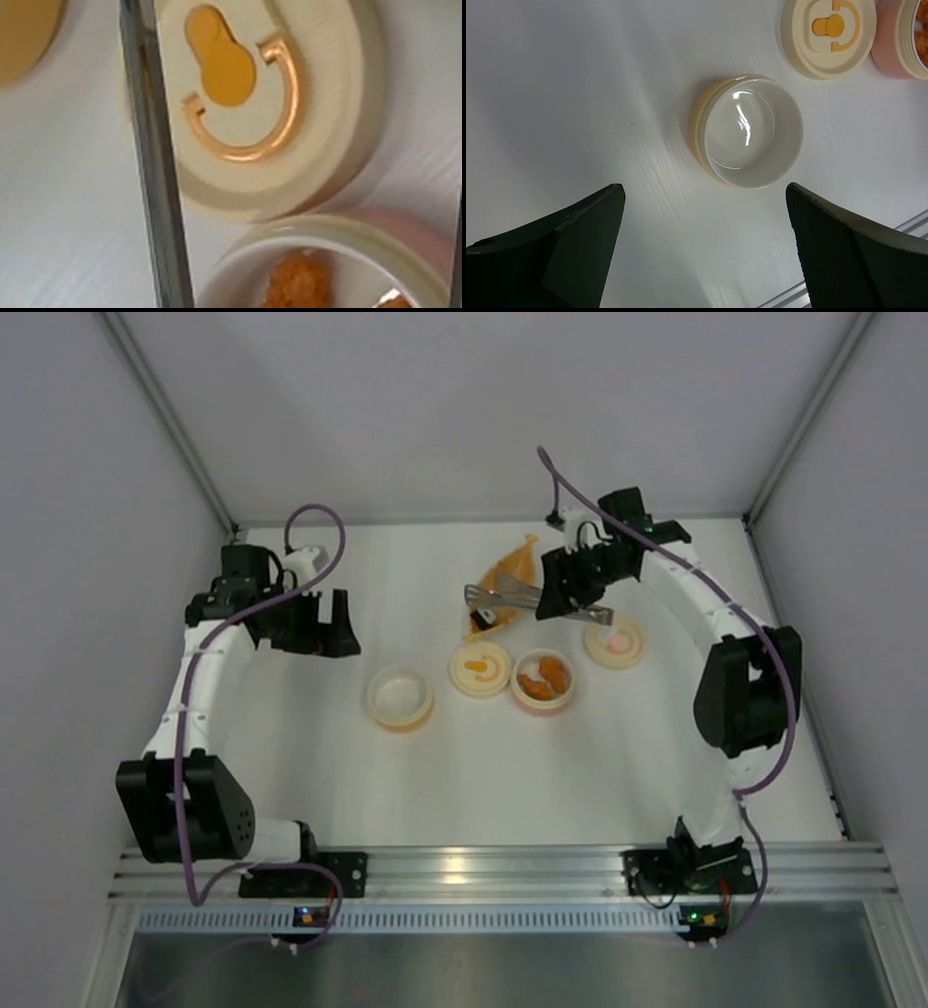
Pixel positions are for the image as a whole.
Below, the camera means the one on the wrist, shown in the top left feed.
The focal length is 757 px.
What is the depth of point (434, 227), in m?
0.284
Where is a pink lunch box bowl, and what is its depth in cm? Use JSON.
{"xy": [407, 235], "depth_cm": 26.2}
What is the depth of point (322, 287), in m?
0.281
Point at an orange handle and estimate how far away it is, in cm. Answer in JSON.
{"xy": [245, 87], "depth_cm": 28.9}
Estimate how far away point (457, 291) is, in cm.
24.8
